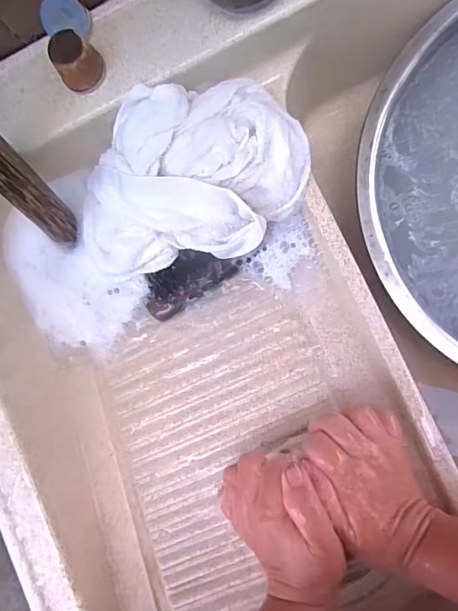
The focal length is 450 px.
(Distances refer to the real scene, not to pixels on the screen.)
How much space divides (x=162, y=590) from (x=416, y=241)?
1.344ft

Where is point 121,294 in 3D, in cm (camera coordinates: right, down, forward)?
(-11.4, -1.2, 47.2)

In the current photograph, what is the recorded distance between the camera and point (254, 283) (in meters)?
0.458

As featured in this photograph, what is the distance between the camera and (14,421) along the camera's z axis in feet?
1.281

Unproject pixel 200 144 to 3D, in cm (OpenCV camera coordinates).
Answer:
(-2.4, -13.3, 37.0)

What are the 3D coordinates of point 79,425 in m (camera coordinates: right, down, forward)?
(-0.159, 0.127, 0.474)

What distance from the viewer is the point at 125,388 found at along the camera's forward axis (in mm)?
467

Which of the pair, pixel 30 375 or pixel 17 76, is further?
pixel 30 375

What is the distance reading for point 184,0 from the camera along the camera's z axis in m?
0.365

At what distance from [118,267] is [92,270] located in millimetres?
36

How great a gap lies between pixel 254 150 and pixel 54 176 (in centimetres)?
21.2

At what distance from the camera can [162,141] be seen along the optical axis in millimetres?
373

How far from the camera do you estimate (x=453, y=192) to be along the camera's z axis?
0.442m

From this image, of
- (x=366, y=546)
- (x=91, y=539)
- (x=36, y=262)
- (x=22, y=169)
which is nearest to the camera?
(x=366, y=546)

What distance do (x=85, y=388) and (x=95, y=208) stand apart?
0.641 ft

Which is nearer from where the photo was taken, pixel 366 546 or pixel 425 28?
pixel 366 546

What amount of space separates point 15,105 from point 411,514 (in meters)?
0.476

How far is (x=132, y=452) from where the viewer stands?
449 mm

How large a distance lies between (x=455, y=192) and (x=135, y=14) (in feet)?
1.104

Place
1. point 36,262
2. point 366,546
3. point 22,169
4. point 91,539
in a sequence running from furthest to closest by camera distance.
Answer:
1. point 36,262
2. point 91,539
3. point 22,169
4. point 366,546

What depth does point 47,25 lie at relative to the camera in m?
0.363

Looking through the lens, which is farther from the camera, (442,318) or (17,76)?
(442,318)

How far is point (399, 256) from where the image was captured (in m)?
0.445
